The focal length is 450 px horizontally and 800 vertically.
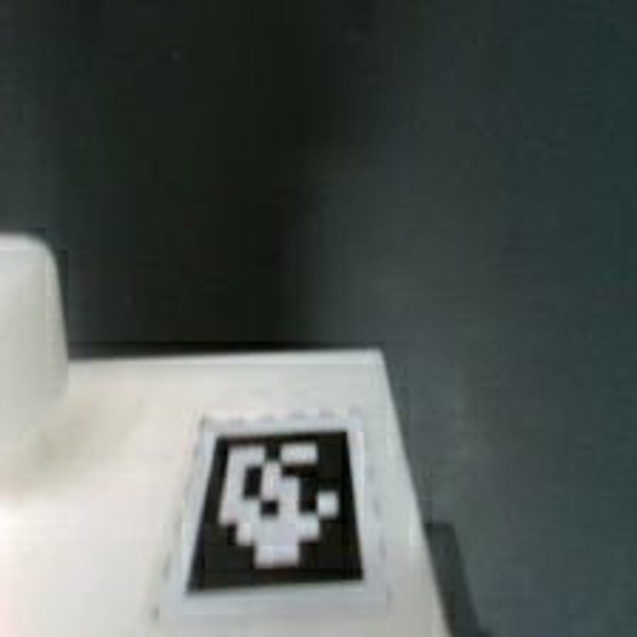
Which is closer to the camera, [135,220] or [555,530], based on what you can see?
[135,220]

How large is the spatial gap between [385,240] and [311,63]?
0.034 metres

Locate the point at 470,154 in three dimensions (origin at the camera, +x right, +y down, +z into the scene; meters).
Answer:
(0.040, -0.024, 0.123)

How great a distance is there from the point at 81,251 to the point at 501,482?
0.133 m

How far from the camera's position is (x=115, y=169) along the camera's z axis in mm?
119

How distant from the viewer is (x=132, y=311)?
128 mm

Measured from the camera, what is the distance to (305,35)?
11.4 centimetres

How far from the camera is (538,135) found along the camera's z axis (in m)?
0.122

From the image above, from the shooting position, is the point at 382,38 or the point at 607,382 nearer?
the point at 382,38

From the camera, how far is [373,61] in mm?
116

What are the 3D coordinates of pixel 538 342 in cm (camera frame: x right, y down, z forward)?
(6.5, 0.5, 13.6)

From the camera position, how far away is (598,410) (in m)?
0.143

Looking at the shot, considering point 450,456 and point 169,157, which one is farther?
point 450,456

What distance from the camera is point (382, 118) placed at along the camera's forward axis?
0.392ft

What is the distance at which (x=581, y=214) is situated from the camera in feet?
0.420

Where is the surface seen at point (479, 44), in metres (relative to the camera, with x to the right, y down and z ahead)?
(0.040, -0.039, 0.116)

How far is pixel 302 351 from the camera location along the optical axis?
133 millimetres

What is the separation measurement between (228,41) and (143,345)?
0.055 meters

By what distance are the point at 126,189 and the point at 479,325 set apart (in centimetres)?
10.2

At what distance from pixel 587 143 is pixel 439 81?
0.043 meters

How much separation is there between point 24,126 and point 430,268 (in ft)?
0.363
